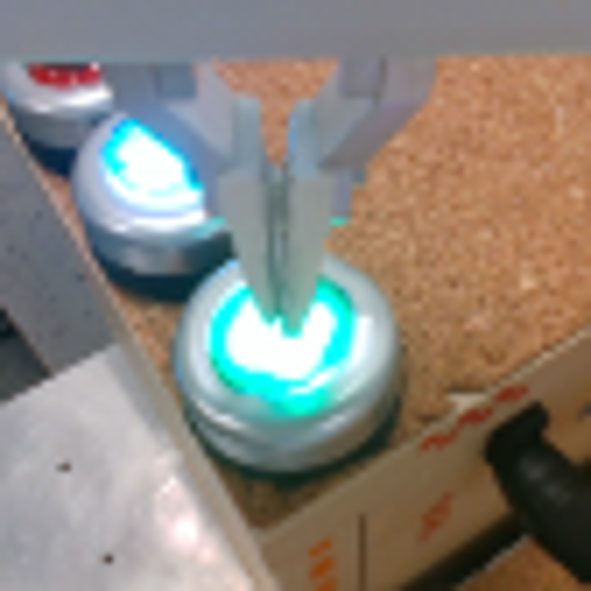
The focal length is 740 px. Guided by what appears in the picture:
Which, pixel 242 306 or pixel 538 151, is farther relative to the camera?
pixel 538 151

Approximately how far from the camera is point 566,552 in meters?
0.278

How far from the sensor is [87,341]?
153.2 cm

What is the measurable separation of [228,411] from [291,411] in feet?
0.058

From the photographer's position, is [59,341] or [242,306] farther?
[59,341]

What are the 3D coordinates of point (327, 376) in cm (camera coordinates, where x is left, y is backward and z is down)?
(-0.7, -20.6, 2.2)

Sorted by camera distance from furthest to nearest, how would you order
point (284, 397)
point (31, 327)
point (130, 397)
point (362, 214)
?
point (31, 327), point (130, 397), point (362, 214), point (284, 397)

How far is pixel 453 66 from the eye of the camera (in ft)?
1.079

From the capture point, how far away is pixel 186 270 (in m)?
0.255

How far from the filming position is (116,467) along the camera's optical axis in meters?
0.689

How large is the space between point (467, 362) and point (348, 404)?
0.195ft

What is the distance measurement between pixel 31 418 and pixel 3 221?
23.35 inches

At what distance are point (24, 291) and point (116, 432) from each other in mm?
740

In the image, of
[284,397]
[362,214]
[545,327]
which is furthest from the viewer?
[362,214]

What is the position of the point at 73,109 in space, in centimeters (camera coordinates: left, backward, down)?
(8.6, -28.1, -7.1)

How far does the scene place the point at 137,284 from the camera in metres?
0.269

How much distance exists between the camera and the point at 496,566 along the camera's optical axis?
17.45 inches

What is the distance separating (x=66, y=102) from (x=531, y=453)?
224mm

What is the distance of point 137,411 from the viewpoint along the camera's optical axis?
28.31 inches

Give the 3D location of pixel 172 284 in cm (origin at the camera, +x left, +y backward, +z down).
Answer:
(4.6, -26.4, -0.4)

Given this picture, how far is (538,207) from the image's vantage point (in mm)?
281

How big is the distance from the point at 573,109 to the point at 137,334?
199 millimetres
